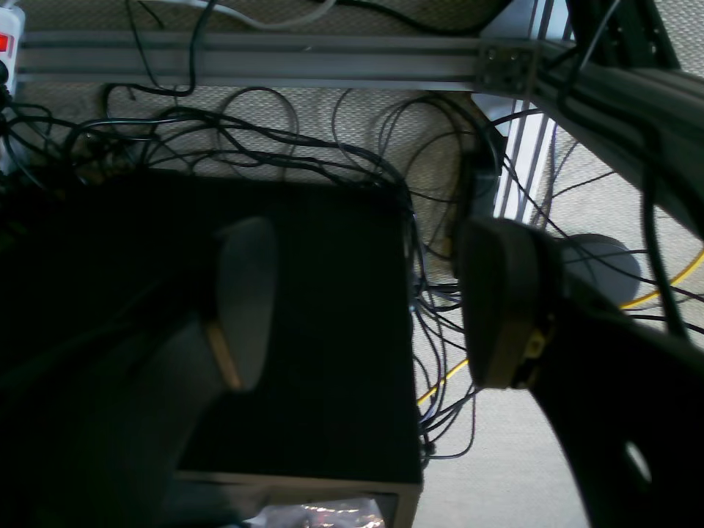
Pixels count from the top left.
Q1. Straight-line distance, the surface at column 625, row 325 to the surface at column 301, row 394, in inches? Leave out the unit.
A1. 11.0

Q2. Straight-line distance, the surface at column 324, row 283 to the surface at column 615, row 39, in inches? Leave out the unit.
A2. 13.2

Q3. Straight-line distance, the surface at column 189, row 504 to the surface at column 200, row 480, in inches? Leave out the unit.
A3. 1.3

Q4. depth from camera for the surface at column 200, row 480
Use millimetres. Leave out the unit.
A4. 271

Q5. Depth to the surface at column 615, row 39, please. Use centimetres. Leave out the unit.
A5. 29.8

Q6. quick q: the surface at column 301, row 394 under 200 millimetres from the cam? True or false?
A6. False.

